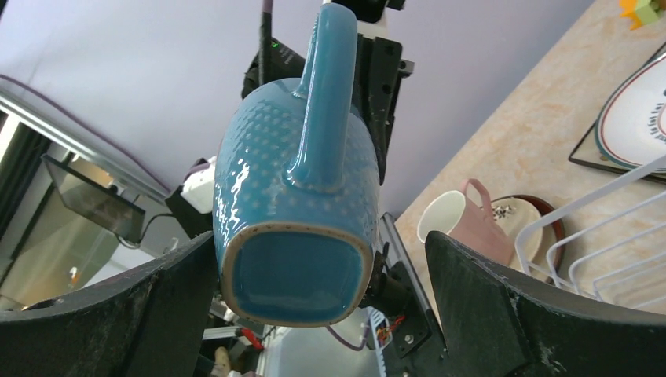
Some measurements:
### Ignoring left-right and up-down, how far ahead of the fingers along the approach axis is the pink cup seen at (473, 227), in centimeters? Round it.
15 cm.

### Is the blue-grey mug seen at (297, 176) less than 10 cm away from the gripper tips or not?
Yes.

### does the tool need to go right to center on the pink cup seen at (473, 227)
Yes.

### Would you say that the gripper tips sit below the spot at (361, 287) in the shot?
No.

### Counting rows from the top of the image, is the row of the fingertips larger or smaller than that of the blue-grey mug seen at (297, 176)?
Larger.

